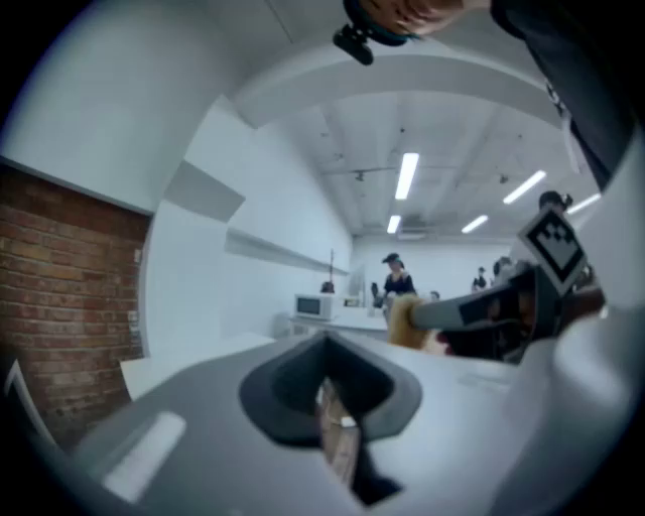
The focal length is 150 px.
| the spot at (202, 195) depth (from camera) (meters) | 0.600 |
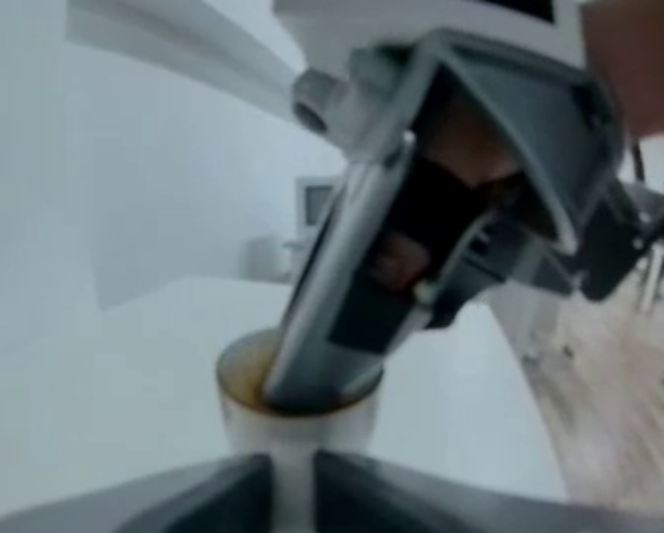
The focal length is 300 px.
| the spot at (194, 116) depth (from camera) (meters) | 0.867 |
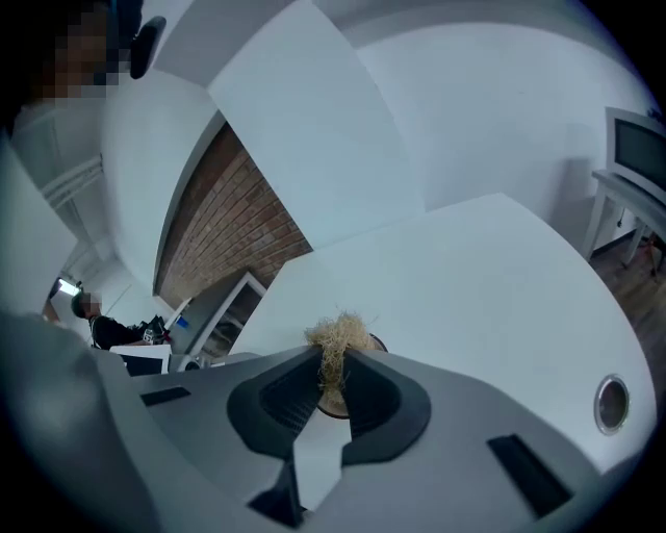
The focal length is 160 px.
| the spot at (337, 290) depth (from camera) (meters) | 0.356 |
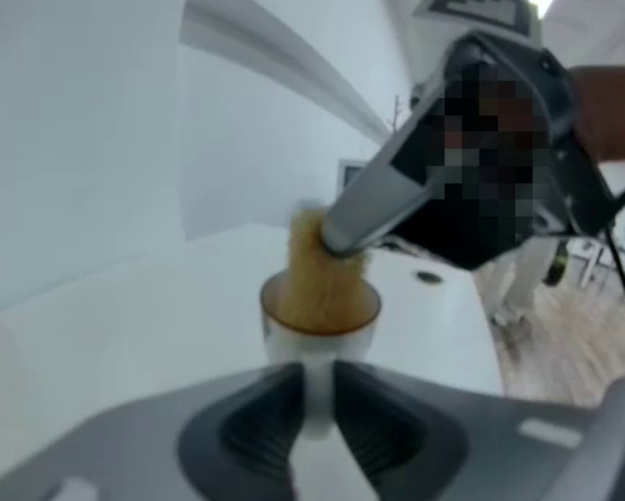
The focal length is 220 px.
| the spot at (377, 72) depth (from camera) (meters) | 1.515 |
